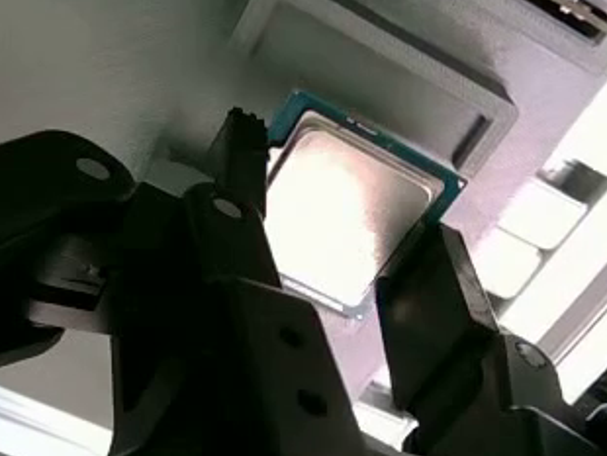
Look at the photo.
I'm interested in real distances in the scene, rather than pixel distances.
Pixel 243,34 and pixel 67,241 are 63mm apart.
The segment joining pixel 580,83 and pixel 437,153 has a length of 34mm.
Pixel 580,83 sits 167mm from the camera.
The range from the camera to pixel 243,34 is 151mm.
